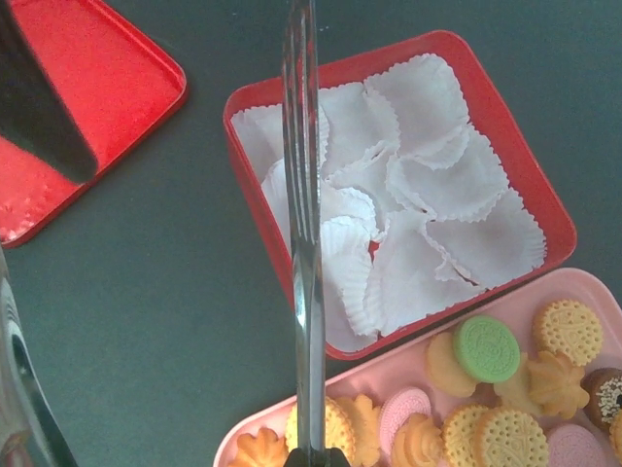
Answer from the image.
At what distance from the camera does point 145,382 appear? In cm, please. ~26.8 centimetres
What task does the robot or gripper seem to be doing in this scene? packing cookies into a tin
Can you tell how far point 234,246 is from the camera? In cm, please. ~29.8 centimetres
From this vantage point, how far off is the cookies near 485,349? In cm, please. ~27.2 centimetres
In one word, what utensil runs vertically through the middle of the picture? Fork
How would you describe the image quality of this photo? The photo is slightly soft and grainy, but the main objects are easy to make out.
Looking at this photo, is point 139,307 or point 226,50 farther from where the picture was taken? Point 226,50
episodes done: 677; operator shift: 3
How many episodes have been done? 677 episodes
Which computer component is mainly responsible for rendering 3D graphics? the graphics card (GPU)
